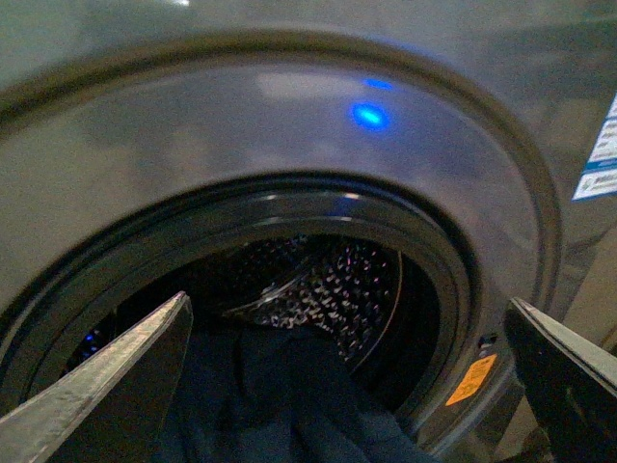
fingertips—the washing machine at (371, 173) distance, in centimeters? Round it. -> Around 11 centimeters to the washing machine.
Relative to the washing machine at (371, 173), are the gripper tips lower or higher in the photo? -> The gripper tips are lower in the photo.
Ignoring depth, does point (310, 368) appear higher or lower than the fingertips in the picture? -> In the picture, point (310, 368) appears lower than the fingertips.
